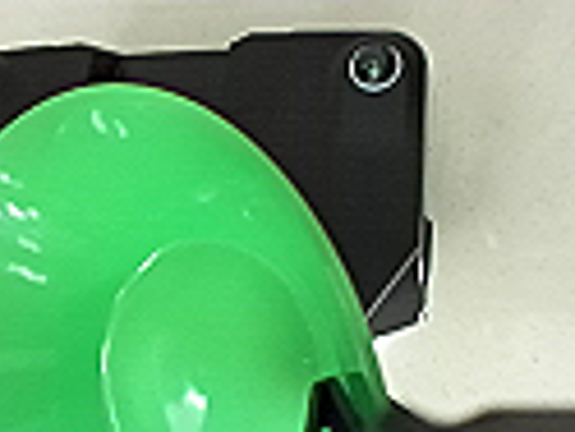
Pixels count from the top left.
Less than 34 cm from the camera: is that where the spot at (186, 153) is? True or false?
True.
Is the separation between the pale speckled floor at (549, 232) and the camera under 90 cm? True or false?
True.
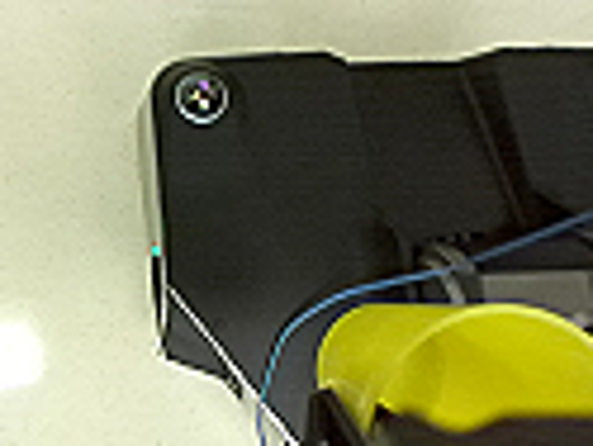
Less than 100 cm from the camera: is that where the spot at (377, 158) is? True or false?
True.
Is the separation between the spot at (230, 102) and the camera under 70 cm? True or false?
True.
